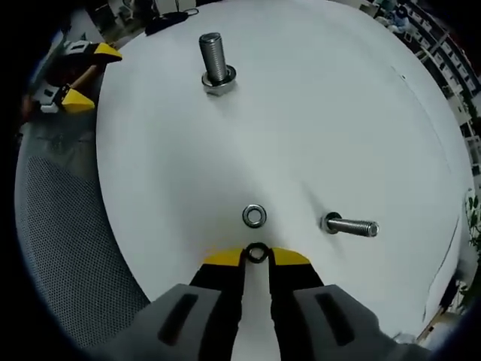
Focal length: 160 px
For the small metal washer at (252, 207), the width is 1.9 cm.
Along the camera's viewing axis, the small metal bolt at (333, 223) is 10.9 cm out.
